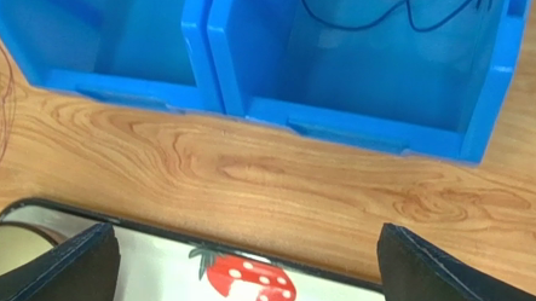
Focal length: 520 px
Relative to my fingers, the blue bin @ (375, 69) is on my right.
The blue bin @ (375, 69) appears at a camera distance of 357 millimeters.
